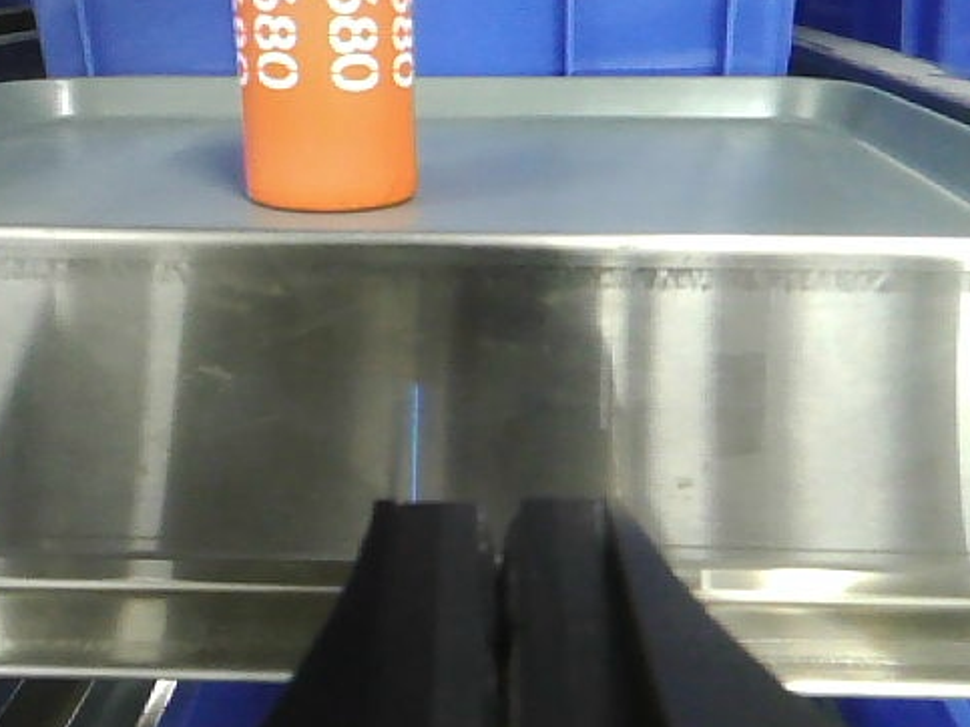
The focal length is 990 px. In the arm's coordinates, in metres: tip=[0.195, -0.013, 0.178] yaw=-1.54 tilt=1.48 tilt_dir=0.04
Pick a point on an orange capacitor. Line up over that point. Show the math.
Orange capacitor: at (322, 37)
Spot straight below the gripper: (489, 543)
Error right in the picture ≈ -0.038 m
Error up in the picture ≈ 0.150 m
Picture right, in the arm's axes = (cos(yaw), sin(yaw)) = (cos(-1.54), sin(-1.54)) = (0.031, -1.000)
Picture up, in the arm's axes = (-sin(yaw), cos(yaw)) = (1.000, 0.031)
Move = error right × picture right + error up × picture up = -0.038 × (0.031, -1.000) + 0.150 × (1.000, 0.031) = (0.149, 0.043) m
New position = tip + move = (0.195, -0.013) + (0.149, 0.043) = (0.344, 0.030) m
Length of the move = √(0.149² + 0.043²) = 0.155 m
Lined up already (within 0.02 m)? 0.155 ≥ 0.02, so no
